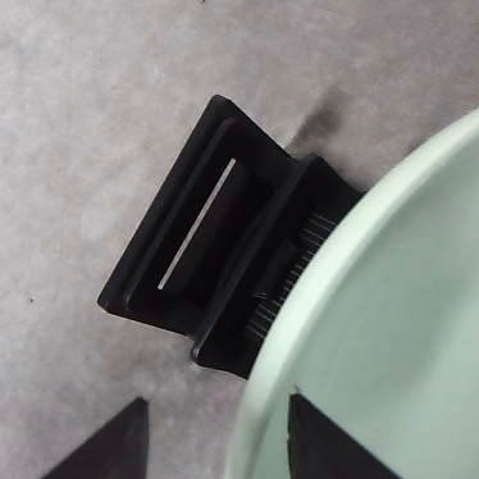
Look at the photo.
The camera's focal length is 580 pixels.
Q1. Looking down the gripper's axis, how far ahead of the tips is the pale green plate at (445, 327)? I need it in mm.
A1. 39 mm.

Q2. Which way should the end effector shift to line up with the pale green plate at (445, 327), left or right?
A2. Right.

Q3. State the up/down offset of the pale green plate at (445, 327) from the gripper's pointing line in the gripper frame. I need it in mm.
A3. Up: 2 mm.

